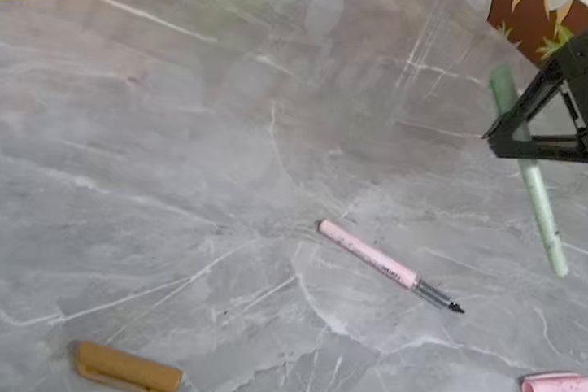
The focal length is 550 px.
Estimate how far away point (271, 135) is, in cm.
47.0
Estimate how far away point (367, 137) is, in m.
0.51
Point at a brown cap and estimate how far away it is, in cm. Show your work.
Location: (129, 370)
Opposite edges: (70, 354), (178, 389)
Size in the image = √((178 − 70)² + (389 − 354)²) = 114 px
Actual size ≈ 6.0 cm
Depth = focal length × actual size ÷ size in the image = 550 × 6.0 ÷ 114 = 28.9 cm
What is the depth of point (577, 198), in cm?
55.7
